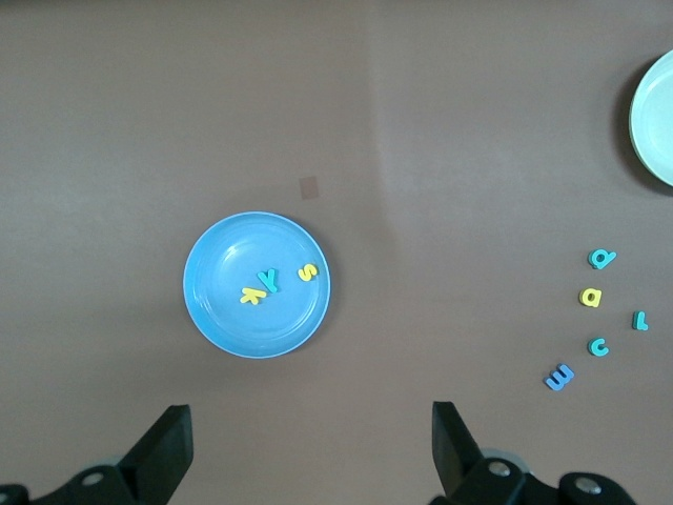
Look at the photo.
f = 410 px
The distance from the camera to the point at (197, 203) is 565 millimetres.
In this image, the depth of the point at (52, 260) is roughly 573 millimetres.
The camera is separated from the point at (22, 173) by 565 millimetres.
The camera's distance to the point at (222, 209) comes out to 565 millimetres.
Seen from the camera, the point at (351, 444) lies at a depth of 585 millimetres.
